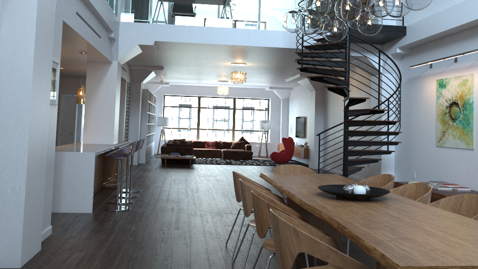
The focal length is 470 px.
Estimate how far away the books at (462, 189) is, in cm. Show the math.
Edge pixels: (452, 188), (470, 188)
True span ≈ 28.1 cm
Apparent span = 470 - 452 = 18 px
Distance from the camera = focal length * true span / apparent span = 470 * 28.1 / 18 = 733.7 cm
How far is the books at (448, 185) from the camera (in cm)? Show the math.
Edge pixels: (437, 184), (459, 185)
True span ≈ 36.7 cm
Apparent span = sqrt((459 - 437)^2 + (185 - 184)^2) = 22 px
Distance from the camera = focal length * true span / apparent span = 470 * 36.7 / 22 = 784.0 cm
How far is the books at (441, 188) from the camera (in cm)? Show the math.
Edge pixels: (433, 187), (452, 189)
True span ≈ 29.1 cm
Apparent span = sqrt((452 - 433)^2 + (189 - 187)^2) = 19 px
Distance from the camera = focal length * true span / apparent span = 470 * 29.1 / 19 = 719.8 cm
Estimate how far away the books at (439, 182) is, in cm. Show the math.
Edge pixels: (427, 182), (448, 182)
True span ≈ 34.4 cm
Apparent span = 448 - 427 = 21 px
Distance from the camera = focal length * true span / apparent span = 470 * 34.4 / 21 = 769.9 cm
